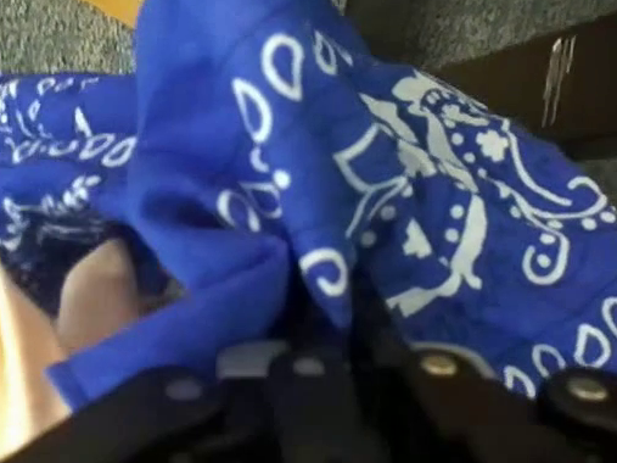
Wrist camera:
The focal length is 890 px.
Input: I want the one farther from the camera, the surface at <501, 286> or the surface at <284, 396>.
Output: surface at <501, 286>
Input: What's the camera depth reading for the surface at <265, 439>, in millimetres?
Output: 117
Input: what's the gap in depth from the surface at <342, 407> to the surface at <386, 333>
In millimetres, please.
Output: 29
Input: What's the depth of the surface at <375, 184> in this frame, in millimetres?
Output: 154
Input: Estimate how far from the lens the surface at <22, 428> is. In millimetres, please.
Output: 142
